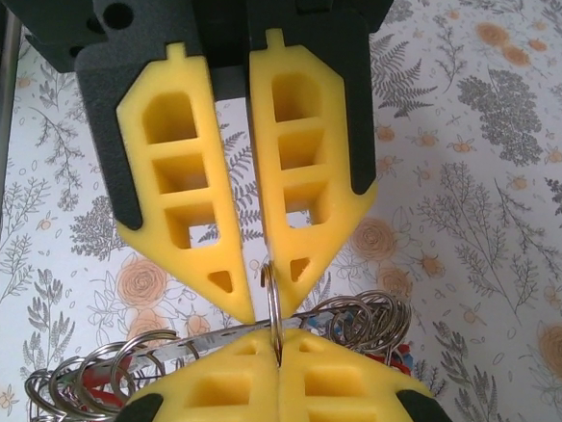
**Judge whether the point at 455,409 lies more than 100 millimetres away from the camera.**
yes

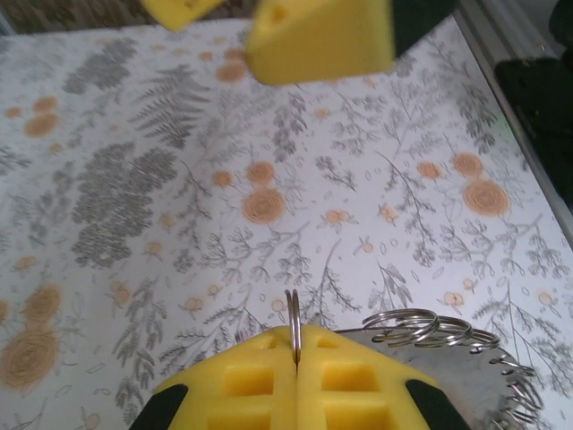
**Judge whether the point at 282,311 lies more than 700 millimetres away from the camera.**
no

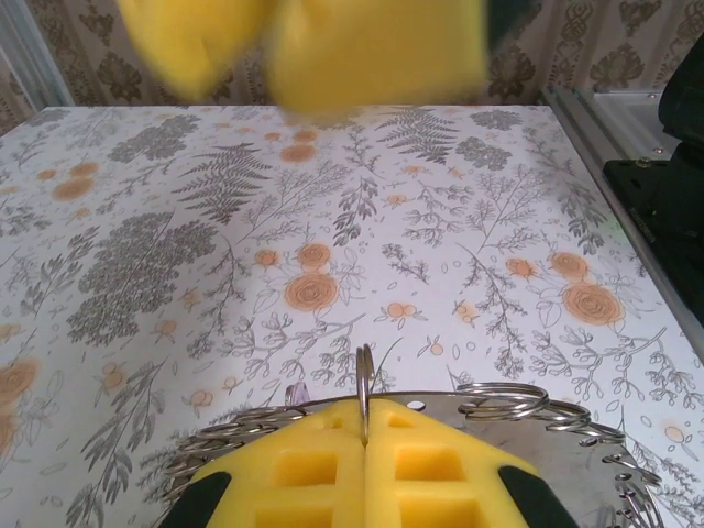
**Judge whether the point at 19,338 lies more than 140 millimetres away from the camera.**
yes

